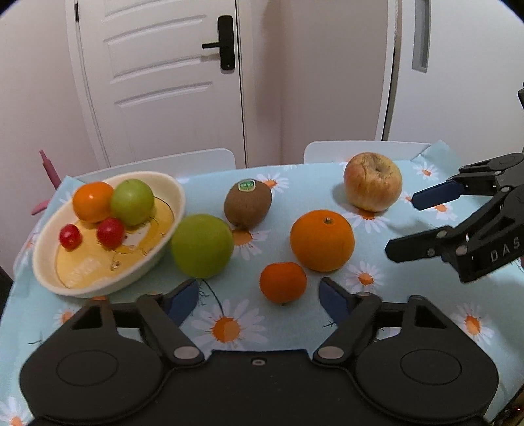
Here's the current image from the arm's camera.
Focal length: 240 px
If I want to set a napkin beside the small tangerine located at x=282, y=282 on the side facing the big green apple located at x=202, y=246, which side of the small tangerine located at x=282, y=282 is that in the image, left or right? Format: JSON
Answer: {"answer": "left"}
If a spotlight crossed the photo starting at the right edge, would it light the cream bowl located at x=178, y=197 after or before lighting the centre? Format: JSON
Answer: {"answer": "after"}
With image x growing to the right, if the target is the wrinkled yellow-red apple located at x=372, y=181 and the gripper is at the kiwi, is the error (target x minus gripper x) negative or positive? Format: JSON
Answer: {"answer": "positive"}
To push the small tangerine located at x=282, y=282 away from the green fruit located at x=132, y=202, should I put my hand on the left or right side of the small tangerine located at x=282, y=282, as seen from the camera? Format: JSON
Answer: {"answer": "left"}
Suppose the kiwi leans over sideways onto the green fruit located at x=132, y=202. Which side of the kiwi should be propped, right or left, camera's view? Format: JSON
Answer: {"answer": "left"}
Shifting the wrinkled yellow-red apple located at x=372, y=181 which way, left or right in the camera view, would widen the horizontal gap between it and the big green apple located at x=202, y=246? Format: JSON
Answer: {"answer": "right"}
